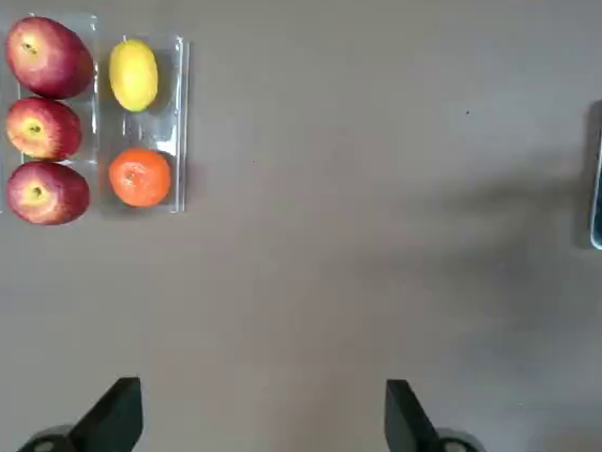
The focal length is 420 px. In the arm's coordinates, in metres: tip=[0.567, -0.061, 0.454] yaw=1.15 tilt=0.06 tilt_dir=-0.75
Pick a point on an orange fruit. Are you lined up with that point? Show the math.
Orange fruit: pixel (141, 177)
Going straight down, the gripper lands at: (293, 230)
Error right in the image ≈ -0.183 m
Error up in the image ≈ 0.076 m
Image right, in the arm's axes = (cos(yaw), sin(yaw)) = (cos(1.15), sin(1.15)) = (0.408, 0.913)
Image up, in the arm's axes = (-sin(yaw), cos(yaw)) = (-0.913, 0.408)
Move = error right * image right + error up * image up = -0.183 * (0.408, 0.913) + 0.076 * (-0.913, 0.408) = (-0.144, -0.136) m
Target = tip + move = (0.567, -0.061) + (-0.144, -0.136) = (0.423, -0.197) m
Length of the move = sqrt((-0.144)^2 + (-0.136)^2) = 0.198 m
Lined up (within 0.02 m)? 0.198 >= 0.02, so no
